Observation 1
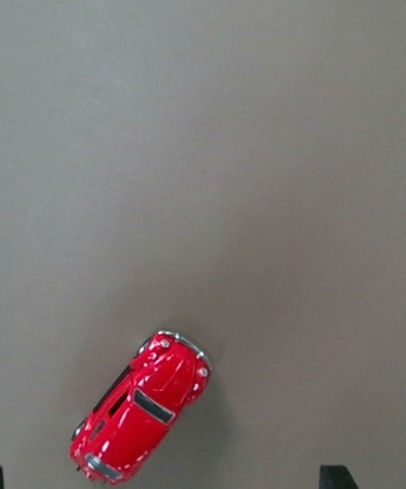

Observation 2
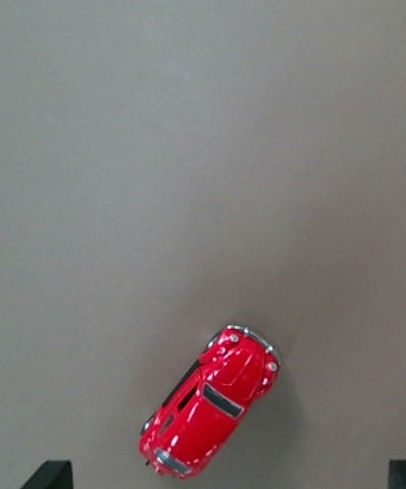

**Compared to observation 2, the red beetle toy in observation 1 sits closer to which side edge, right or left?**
left

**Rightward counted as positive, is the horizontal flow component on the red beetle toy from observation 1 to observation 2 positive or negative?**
positive

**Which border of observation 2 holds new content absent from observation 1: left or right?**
left

